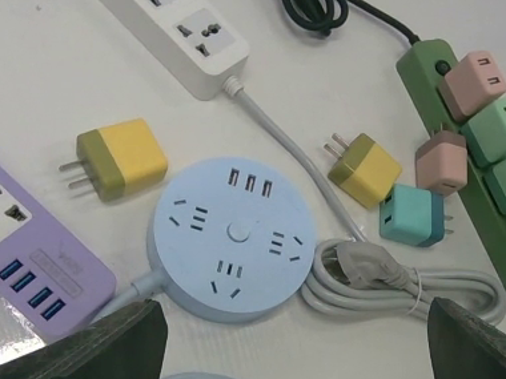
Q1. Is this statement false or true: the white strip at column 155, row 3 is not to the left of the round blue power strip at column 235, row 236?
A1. false

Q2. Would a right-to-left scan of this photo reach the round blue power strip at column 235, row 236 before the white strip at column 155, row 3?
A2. yes

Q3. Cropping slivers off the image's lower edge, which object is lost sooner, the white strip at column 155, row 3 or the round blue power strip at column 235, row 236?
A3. the round blue power strip

